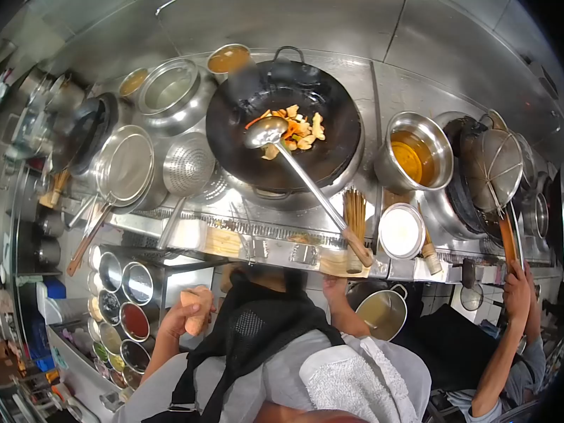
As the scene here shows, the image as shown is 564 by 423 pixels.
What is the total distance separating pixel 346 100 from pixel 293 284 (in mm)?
1141

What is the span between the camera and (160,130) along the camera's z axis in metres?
0.828

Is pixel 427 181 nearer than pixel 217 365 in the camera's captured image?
No

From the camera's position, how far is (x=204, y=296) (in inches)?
17.84

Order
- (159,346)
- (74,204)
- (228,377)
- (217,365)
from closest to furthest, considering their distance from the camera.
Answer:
(228,377)
(217,365)
(159,346)
(74,204)

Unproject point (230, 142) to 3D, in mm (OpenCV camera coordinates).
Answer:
(-145, -199, 593)

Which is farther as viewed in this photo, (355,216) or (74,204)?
(74,204)

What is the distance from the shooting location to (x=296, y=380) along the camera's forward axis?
174mm

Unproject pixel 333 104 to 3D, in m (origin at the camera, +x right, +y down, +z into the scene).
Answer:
(0.167, -0.333, 0.612)

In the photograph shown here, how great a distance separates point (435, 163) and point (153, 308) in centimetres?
115.2

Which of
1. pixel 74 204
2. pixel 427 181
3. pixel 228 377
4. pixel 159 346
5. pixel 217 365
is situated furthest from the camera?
pixel 74 204

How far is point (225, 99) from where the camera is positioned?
0.578 m

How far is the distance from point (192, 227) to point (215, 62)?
2.369 ft

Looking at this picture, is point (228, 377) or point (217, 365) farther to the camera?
point (217, 365)

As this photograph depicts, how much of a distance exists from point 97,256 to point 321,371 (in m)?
0.959

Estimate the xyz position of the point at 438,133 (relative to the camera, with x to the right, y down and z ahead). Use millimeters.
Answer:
(493, -241, 514)

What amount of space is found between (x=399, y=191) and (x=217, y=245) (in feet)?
2.093

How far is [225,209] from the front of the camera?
0.773 metres

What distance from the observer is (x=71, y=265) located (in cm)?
50.1

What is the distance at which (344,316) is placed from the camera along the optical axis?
532 millimetres

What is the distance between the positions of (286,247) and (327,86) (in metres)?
0.543

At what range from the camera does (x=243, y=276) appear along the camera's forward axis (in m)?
1.447

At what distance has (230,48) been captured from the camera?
74.8 centimetres
